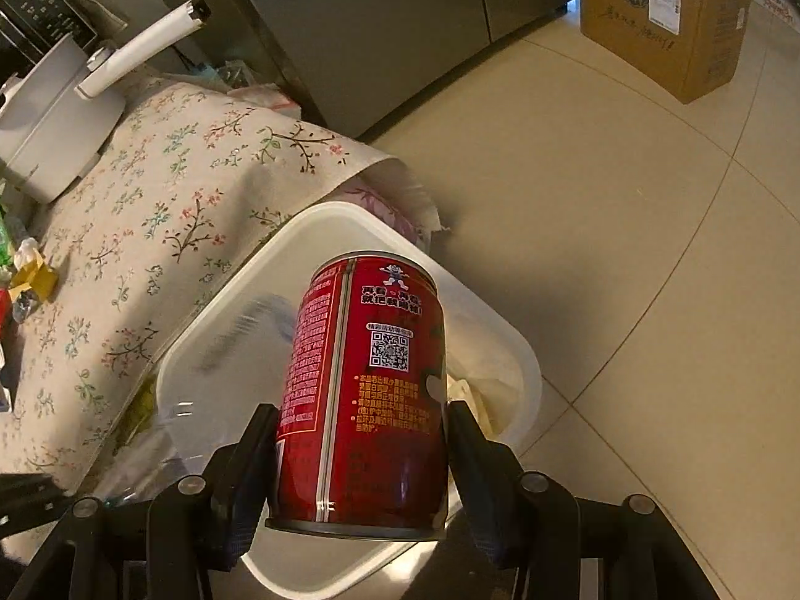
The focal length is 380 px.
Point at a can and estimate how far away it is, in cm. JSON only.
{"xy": [367, 399], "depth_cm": 9.2}
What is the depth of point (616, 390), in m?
0.387
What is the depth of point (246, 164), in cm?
26.1
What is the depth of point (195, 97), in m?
0.350
